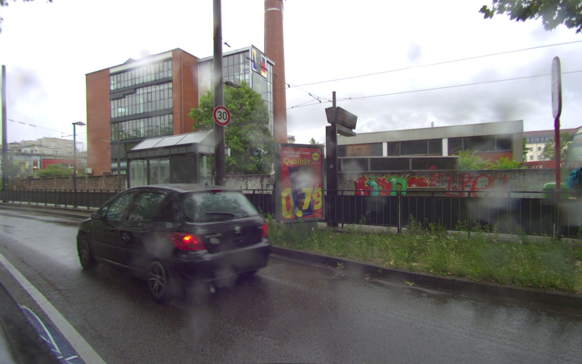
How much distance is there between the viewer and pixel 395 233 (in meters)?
7.09

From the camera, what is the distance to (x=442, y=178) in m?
15.8

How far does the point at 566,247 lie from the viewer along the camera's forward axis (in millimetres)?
5269

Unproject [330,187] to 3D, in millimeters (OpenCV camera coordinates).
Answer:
(1191, 170, 8111)

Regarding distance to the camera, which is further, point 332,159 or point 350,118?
point 350,118

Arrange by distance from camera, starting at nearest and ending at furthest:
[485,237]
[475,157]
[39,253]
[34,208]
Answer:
[485,237] < [39,253] < [475,157] < [34,208]

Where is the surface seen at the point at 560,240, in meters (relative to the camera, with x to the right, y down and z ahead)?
(4.63, 0.98, 5.12)

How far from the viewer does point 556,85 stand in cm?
593

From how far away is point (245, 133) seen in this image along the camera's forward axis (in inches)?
1241

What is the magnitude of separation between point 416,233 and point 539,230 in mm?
2218

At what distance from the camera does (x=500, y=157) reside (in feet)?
64.8

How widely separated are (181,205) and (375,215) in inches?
192

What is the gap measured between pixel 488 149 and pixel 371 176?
13.0 m

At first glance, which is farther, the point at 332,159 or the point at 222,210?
the point at 332,159

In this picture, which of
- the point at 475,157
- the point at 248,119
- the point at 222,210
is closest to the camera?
the point at 222,210

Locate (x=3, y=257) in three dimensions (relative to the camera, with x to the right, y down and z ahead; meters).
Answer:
(-6.04, 1.58, 6.45)

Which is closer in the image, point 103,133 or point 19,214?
point 19,214

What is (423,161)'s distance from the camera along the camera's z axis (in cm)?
1950

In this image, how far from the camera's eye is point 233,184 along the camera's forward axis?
4041 mm

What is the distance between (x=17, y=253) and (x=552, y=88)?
38.5ft

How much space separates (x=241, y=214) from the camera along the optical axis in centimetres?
396

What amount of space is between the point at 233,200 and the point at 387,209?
4778 millimetres

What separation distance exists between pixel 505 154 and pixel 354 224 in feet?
57.6
